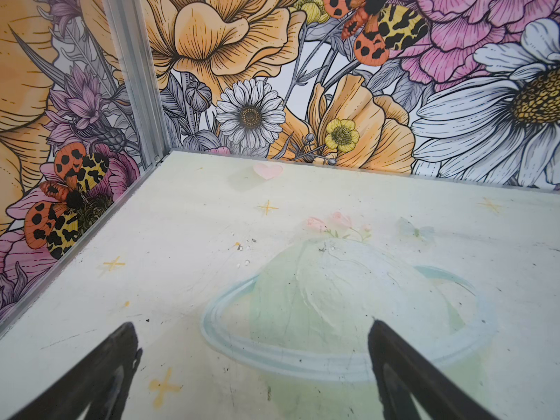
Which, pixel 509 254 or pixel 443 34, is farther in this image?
pixel 443 34

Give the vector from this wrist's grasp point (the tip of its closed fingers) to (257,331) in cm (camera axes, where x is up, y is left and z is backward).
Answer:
(-5.2, 1.0, -11.5)

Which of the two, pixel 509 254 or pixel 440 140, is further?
pixel 440 140

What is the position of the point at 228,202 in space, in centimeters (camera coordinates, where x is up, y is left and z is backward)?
(1.1, 7.7, -33.5)

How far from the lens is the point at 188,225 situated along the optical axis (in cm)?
29.5

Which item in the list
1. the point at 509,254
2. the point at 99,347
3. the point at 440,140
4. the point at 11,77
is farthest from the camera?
the point at 440,140

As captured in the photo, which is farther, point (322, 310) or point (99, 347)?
point (322, 310)

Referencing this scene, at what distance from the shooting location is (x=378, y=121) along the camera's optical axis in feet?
1.368

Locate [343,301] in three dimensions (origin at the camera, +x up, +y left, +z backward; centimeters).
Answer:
(-8.3, -6.1, -24.2)

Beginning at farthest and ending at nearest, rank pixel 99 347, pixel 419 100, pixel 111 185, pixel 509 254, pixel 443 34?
1. pixel 419 100
2. pixel 111 185
3. pixel 443 34
4. pixel 509 254
5. pixel 99 347

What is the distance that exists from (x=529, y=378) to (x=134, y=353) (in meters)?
0.288

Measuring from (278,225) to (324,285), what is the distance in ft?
0.306

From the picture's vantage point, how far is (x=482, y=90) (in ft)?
1.240

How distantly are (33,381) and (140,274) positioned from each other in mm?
102

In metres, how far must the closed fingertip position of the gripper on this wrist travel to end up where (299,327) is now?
0.136

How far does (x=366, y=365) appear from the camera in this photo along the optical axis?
0.202 metres

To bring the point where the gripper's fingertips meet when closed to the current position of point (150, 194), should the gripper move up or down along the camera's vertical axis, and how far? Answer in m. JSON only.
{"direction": "up", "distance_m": 0.070}

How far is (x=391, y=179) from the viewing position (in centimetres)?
41.6

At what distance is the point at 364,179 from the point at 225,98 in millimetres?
275

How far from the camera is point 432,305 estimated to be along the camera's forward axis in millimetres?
250

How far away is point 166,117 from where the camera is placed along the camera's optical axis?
0.441 metres

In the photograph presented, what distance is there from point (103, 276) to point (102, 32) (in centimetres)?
32.3

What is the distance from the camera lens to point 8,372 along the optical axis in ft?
0.535

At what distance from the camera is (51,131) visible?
0.255 meters

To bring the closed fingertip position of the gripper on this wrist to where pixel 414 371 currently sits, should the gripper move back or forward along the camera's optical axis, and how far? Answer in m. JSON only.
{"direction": "back", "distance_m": 0.018}

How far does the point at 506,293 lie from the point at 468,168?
10.09 inches

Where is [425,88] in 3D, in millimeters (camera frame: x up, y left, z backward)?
(174, -218, -381)
